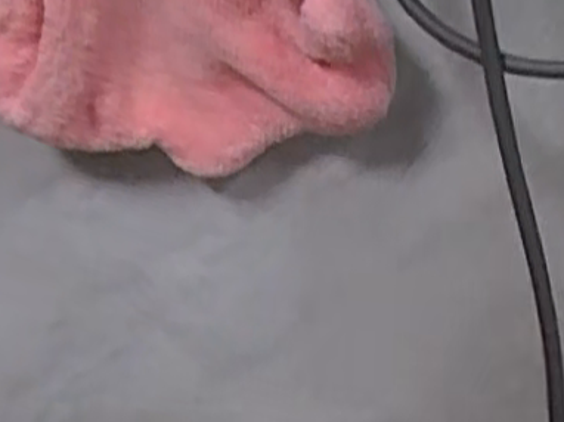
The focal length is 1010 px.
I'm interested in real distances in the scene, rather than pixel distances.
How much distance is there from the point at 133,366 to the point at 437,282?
0.620 feet

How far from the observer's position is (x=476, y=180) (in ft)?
1.555

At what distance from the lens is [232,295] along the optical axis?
54.4cm

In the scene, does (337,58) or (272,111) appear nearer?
(337,58)

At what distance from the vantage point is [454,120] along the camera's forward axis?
17.89 inches

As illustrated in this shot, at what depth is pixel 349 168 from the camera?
48.3 cm

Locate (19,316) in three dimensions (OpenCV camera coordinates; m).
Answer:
(-0.149, 0.060, 0.590)

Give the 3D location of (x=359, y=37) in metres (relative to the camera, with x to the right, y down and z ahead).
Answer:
(0.029, -0.066, 0.379)

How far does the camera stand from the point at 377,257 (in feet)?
1.678

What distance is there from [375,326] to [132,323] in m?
0.137

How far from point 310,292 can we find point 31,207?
152mm

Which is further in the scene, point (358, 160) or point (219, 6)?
point (358, 160)

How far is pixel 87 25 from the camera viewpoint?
0.410 m

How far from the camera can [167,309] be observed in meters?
0.561

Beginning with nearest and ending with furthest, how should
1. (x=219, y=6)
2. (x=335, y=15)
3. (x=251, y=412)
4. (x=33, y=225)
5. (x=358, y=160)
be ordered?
(x=335, y=15) → (x=219, y=6) → (x=358, y=160) → (x=33, y=225) → (x=251, y=412)

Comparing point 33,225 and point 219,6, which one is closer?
point 219,6

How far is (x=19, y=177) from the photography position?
1.711 ft

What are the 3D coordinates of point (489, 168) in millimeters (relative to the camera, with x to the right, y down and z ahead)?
(97, -20, 467)

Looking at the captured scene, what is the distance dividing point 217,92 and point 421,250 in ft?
0.449

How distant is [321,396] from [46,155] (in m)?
0.204

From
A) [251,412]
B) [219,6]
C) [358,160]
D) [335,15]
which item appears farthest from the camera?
[251,412]

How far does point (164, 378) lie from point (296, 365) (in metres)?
0.082

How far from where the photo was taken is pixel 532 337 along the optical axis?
1.742ft
